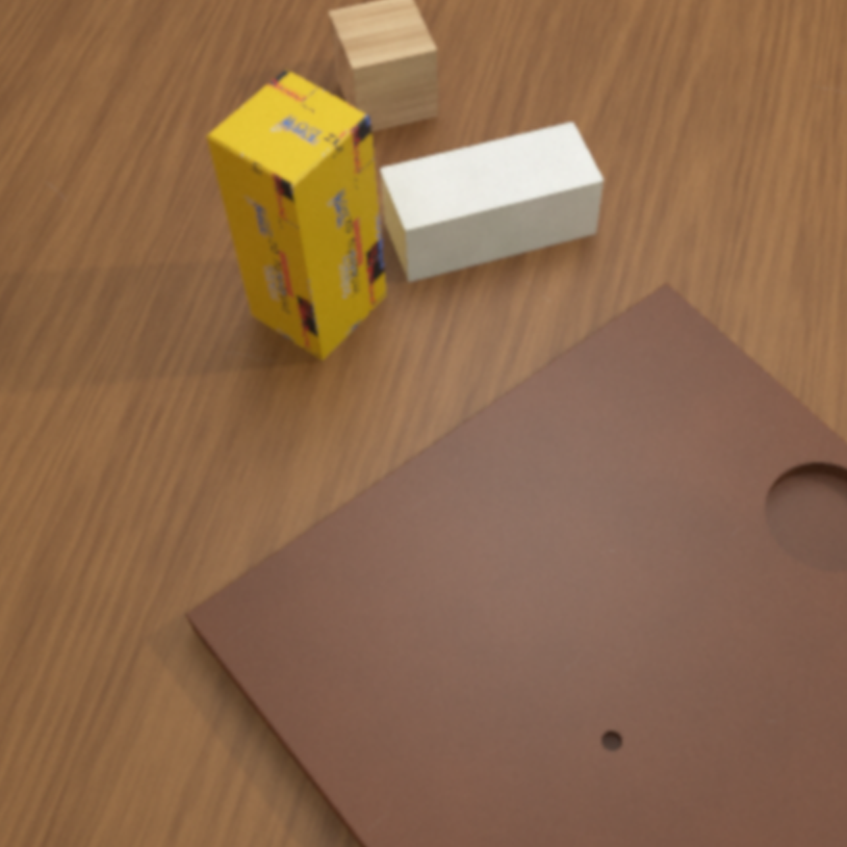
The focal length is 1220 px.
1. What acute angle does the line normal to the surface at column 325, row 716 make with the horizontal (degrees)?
around 90°
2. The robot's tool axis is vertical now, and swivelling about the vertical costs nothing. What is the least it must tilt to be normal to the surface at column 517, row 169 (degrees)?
around 0°
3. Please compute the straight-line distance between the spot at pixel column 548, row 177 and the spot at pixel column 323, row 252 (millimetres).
around 94 mm
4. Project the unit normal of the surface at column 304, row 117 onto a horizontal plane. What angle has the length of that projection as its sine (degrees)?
around 0°
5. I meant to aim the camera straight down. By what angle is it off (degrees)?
around 32°
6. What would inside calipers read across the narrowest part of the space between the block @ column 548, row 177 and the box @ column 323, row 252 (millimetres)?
around 10 mm
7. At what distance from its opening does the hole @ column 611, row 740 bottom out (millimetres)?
around 4 mm
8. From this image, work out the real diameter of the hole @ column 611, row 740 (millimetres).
around 6 mm
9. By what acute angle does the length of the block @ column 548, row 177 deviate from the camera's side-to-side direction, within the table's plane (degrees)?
around 18°
